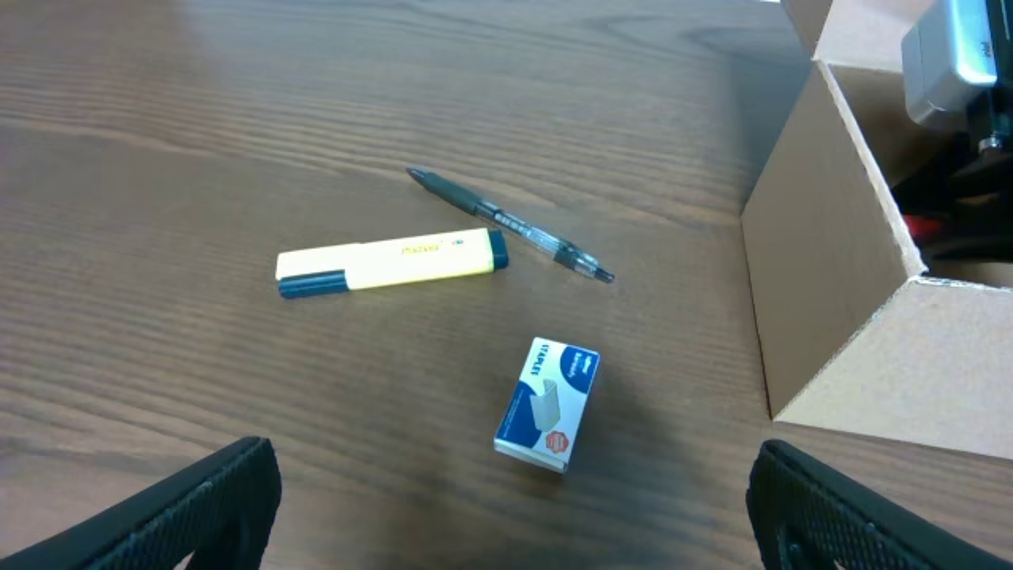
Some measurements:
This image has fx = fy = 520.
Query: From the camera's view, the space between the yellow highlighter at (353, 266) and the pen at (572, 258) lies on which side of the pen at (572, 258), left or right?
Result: left
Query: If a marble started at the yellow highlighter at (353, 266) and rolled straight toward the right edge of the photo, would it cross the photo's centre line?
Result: yes
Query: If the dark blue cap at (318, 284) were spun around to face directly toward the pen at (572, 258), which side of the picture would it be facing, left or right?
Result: right
